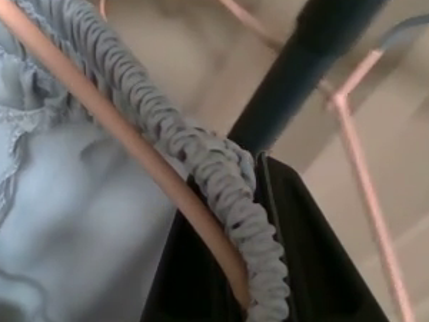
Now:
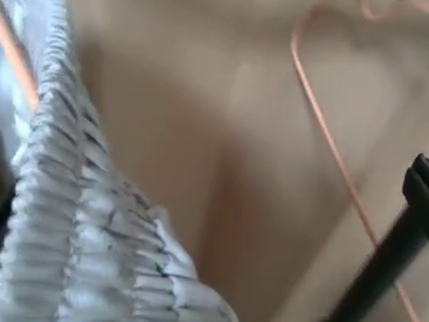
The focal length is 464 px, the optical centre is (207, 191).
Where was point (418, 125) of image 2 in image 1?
[222, 94]
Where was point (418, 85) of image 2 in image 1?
[221, 56]
